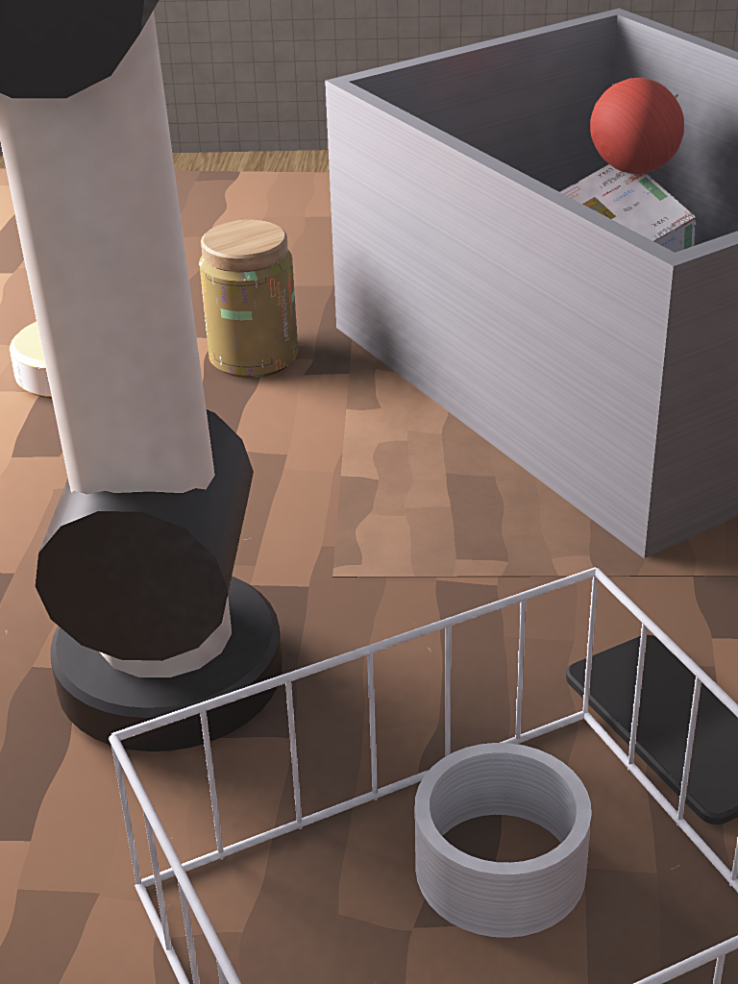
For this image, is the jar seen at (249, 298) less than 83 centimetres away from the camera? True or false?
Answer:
False.
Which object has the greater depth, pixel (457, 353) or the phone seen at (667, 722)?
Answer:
Pixel (457, 353).
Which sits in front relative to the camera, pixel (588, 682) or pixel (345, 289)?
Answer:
Pixel (588, 682).
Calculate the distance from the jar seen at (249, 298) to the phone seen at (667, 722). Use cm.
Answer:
Approx. 50.0 centimetres.
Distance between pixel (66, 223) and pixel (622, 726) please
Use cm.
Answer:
Approx. 42.6 centimetres.
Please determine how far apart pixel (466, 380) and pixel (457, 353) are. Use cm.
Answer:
Approx. 2.2 centimetres.
